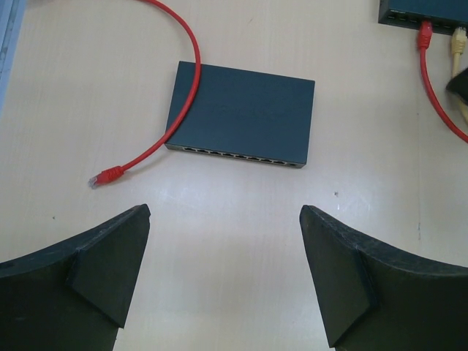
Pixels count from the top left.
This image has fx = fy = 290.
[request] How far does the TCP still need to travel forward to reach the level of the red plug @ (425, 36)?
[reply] 27.3 centimeters.
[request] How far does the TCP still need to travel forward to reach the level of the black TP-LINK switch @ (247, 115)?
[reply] 17.2 centimeters.
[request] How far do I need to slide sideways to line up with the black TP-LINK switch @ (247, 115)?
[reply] Right by 1.9 centimeters.
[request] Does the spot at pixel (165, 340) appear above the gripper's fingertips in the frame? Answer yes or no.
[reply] No.
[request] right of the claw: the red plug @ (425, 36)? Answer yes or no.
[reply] Yes.
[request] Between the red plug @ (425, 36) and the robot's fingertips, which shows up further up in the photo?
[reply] The red plug @ (425, 36).
